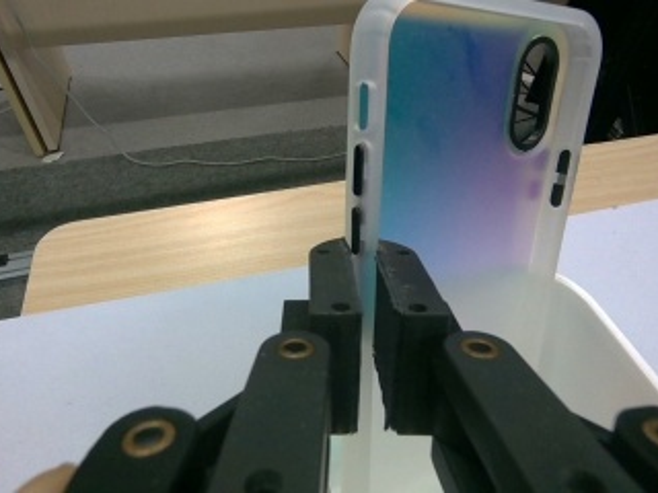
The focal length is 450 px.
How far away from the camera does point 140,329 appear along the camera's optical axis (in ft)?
0.78

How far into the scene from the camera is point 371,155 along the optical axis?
0.10 m

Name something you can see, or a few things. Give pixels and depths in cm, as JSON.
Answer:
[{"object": "bin", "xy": [607, 339], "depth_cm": 12.2}, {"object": "case", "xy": [473, 155], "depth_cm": 15.3}]

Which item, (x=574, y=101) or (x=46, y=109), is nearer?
(x=574, y=101)

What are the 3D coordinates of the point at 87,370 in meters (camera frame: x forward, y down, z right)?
(0.221, 0.062, -0.121)

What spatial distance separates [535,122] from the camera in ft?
0.49

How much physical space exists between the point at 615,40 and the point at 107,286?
4.465 ft

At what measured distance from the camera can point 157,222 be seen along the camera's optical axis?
32.8 centimetres

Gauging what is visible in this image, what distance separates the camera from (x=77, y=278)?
0.945 feet

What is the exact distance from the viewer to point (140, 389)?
216mm

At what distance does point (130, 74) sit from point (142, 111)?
322 mm

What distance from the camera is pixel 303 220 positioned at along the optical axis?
335mm

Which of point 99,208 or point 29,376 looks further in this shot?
point 99,208

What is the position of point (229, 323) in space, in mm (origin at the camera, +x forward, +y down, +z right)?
(244, 42, -55)

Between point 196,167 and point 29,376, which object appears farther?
point 196,167

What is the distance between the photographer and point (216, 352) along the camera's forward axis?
0.23 m

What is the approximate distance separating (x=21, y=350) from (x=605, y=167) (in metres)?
0.46

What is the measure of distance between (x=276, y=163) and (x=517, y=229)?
1354 millimetres
